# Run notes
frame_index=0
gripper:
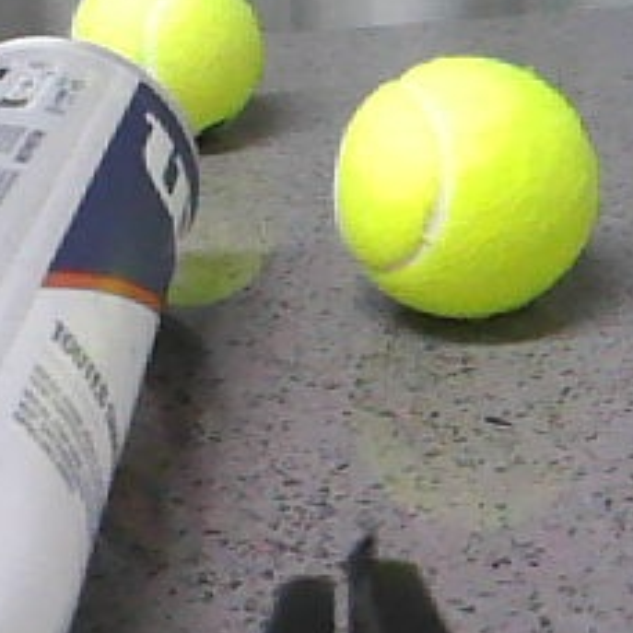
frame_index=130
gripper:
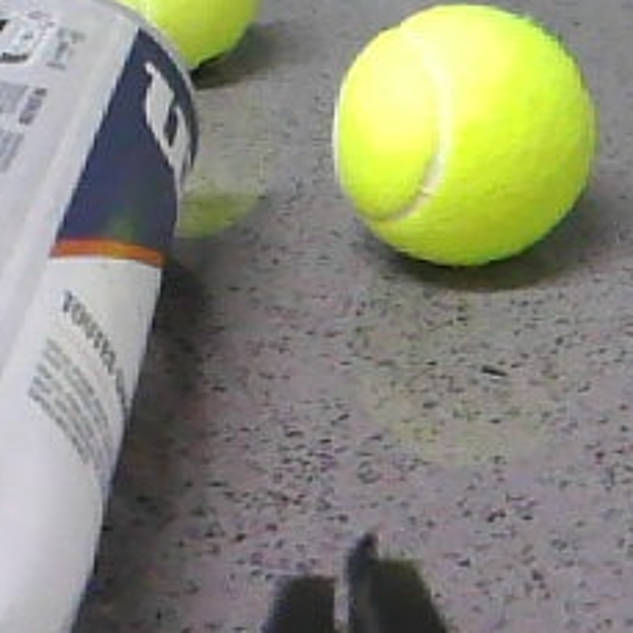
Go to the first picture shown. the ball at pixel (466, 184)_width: 7 centimeters
